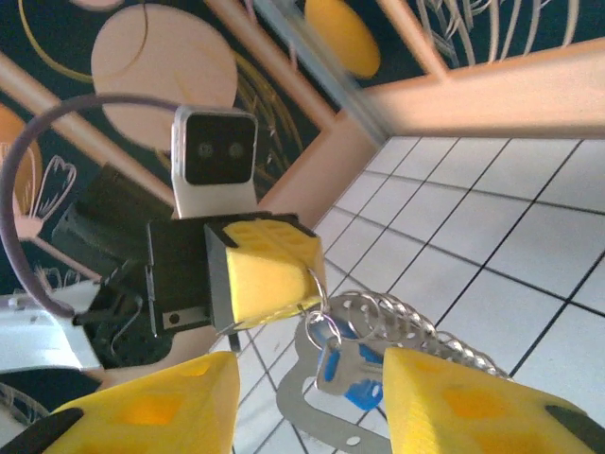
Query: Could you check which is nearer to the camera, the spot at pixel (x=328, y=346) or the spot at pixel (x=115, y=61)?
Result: spot at pixel (x=328, y=346)
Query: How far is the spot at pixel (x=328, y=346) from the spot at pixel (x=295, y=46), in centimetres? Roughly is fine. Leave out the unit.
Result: 72
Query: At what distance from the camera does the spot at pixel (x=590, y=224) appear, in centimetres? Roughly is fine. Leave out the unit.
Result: 37
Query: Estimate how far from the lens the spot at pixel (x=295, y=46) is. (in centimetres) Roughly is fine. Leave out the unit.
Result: 74
